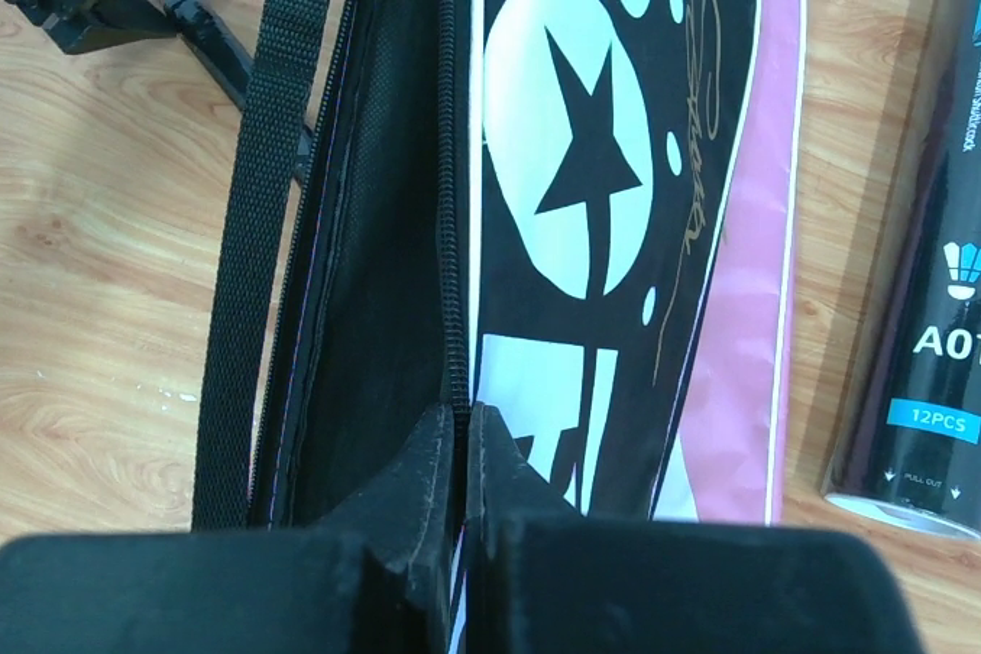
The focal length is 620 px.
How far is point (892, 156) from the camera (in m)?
0.382
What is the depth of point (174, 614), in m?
0.031
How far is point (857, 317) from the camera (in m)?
0.363
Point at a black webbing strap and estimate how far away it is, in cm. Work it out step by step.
Position in the image: (292, 64)
Endpoints: (220, 258), (275, 267)
Size in pixels = sqrt((275 - 220)^2 + (267 - 258)^2) = 56 px
Physical size: about 1.3 cm
Depth = focal length * physical size / size in pixels = 620 * 1.3 / 56 = 14.4 cm
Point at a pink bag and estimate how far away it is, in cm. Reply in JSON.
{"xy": [724, 476], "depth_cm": 31.1}
